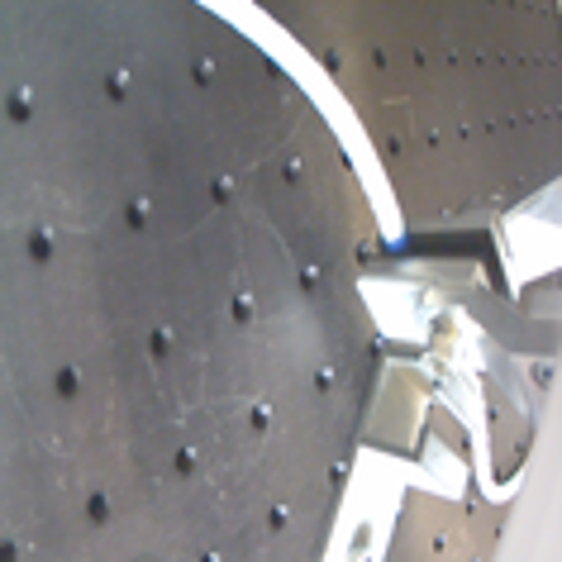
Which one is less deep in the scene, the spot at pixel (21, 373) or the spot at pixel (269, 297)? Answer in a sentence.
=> That would be the spot at pixel (21, 373).
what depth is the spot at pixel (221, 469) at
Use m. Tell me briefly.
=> 0.141 meters, roughly.
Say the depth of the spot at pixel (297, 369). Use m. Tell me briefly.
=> 0.158 meters.
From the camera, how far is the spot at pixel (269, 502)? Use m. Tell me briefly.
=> Roughly 0.151 meters from the viewpoint.
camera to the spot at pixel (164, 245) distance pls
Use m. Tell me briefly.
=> 0.131 meters from the camera.
